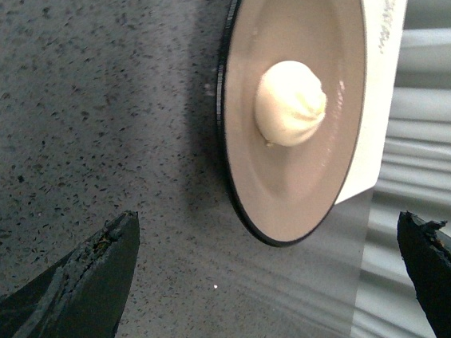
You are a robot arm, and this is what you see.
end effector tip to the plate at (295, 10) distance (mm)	190
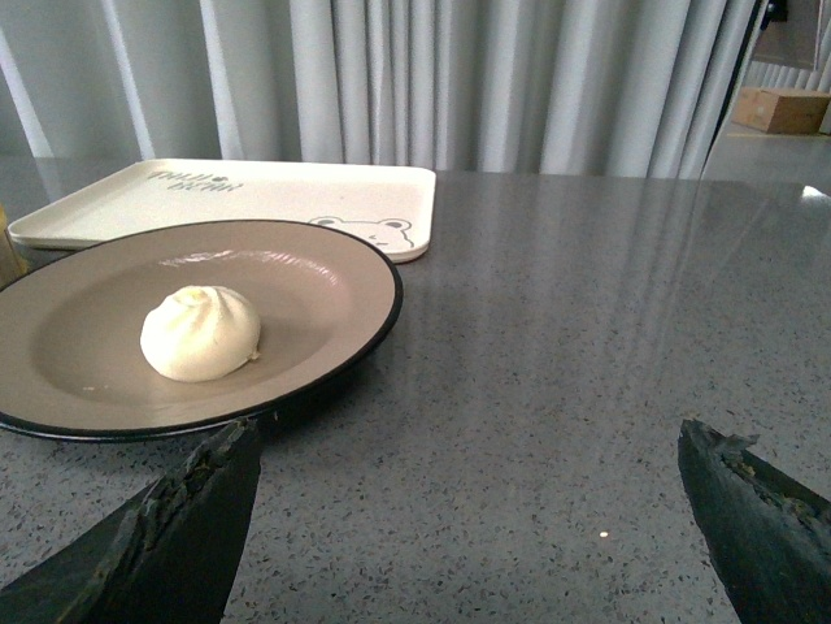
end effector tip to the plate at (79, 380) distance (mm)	234
